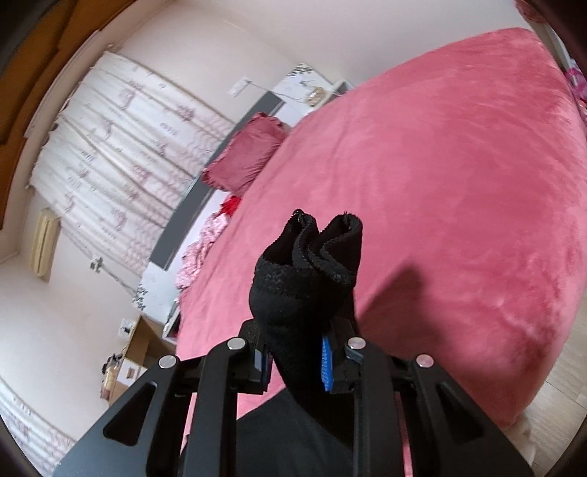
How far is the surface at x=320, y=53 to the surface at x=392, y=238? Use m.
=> 2.04 meters
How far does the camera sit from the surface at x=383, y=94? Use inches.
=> 25 inches
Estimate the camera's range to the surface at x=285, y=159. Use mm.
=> 1220 millimeters
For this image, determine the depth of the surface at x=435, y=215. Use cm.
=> 26 centimeters
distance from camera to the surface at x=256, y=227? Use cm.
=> 91 centimeters
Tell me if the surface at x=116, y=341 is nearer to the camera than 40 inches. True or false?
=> false
